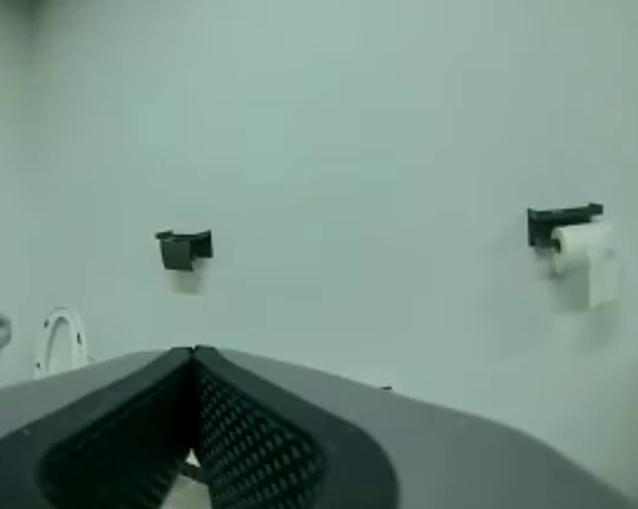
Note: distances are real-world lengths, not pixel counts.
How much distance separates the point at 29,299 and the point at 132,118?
116.8cm

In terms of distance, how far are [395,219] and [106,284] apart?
1230 millimetres

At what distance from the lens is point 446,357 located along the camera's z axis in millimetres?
1068

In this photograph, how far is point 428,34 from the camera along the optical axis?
0.91 m

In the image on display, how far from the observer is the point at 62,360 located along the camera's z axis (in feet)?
3.73

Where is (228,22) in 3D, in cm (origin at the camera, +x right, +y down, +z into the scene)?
(-28.0, -81.8, 104.8)

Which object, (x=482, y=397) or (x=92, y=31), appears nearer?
(x=482, y=397)

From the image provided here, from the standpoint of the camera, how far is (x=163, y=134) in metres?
1.20

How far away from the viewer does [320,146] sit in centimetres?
105.5

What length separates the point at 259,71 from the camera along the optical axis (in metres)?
1.06

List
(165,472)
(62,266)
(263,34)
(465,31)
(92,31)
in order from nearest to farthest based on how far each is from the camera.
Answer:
(165,472) < (465,31) < (263,34) < (92,31) < (62,266)

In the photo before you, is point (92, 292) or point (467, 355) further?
point (92, 292)

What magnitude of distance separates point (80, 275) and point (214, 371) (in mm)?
1739

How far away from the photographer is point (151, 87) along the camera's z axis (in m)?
1.18

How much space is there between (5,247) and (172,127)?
114.1 centimetres

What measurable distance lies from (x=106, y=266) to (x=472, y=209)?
1.42 metres

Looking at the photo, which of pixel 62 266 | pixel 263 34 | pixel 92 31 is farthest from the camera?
pixel 62 266

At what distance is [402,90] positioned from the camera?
3.165 feet

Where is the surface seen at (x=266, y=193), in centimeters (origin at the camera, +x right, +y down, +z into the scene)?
(-16.6, -19.5, 112.8)

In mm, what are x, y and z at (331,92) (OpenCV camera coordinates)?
(58, -480, 1015)

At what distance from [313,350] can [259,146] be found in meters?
0.69

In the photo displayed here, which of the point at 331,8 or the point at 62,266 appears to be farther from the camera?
the point at 62,266

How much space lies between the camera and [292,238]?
3.713 feet
